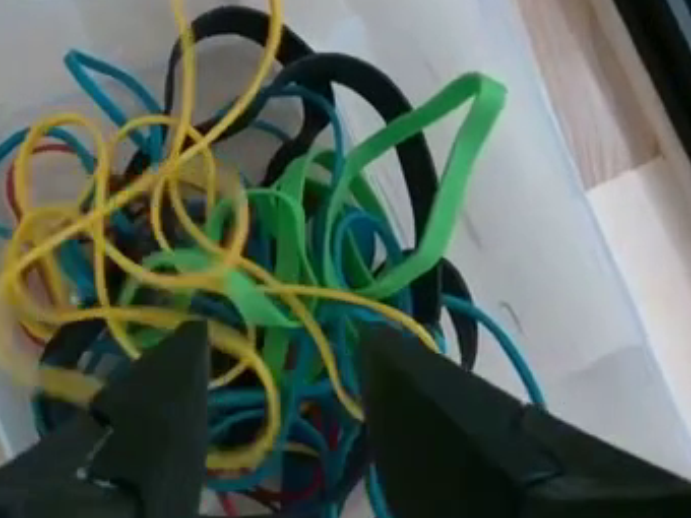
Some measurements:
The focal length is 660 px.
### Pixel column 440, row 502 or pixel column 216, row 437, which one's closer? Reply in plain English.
Pixel column 440, row 502 is nearer.

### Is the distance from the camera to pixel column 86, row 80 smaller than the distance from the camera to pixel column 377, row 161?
Yes

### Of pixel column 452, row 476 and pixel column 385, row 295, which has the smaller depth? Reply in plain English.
Pixel column 452, row 476 is closest.

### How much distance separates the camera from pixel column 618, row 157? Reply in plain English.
25.7 cm or so.

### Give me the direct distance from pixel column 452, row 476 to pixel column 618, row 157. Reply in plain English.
About 21.0 cm.

